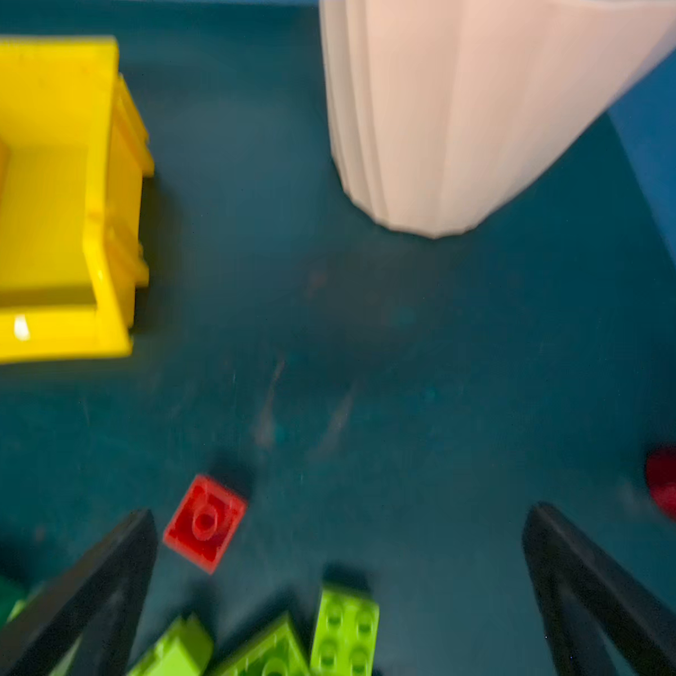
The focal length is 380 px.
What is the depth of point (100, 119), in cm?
23.4
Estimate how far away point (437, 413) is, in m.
0.267
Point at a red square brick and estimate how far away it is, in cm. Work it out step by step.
Location: (204, 523)
Edges: (179, 507), (232, 537)
Apparent size = √((232 − 179)² + (537 − 507)²) = 61 px
Real size ≈ 3.5 cm
Depth = focal length × real size / apparent size = 380 × 3.5 / 61 = 21.8 cm
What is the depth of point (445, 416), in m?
0.267
